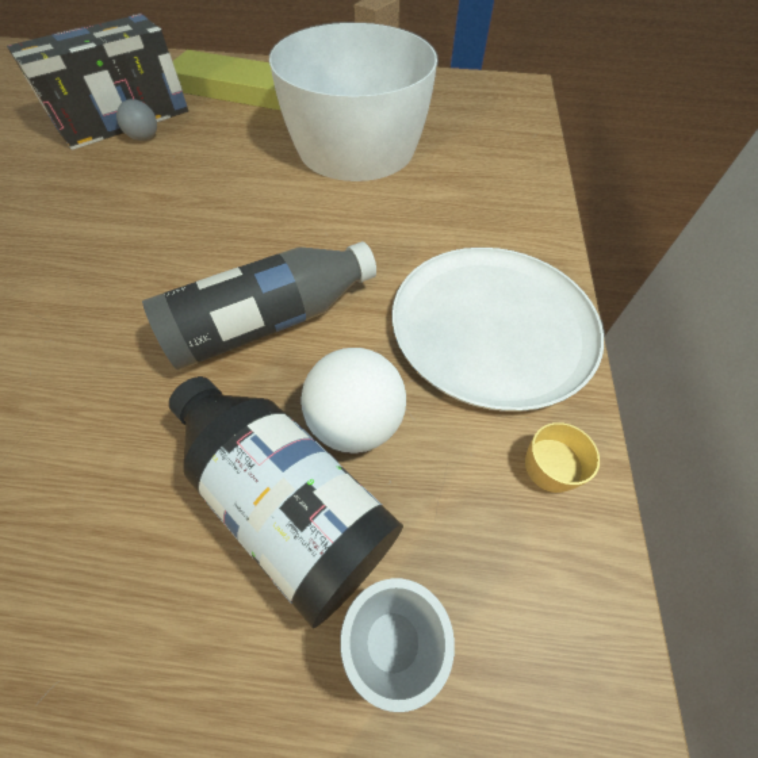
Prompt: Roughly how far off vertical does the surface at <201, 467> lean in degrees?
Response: 44

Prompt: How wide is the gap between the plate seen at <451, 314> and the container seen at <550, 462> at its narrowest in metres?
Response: 0.019

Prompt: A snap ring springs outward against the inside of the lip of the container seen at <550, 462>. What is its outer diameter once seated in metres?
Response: 0.039

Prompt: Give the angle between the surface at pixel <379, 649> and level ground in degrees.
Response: 0

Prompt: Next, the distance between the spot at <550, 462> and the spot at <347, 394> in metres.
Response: 0.145

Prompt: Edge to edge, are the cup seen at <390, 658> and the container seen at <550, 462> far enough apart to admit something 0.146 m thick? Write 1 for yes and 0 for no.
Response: 0

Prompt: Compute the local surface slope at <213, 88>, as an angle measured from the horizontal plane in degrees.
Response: 90

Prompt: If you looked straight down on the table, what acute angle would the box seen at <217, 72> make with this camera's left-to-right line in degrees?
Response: 17

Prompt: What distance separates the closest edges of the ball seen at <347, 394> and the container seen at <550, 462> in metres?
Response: 0.082

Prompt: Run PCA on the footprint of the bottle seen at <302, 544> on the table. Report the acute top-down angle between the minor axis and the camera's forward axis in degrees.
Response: 43

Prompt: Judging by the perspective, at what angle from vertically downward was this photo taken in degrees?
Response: 32

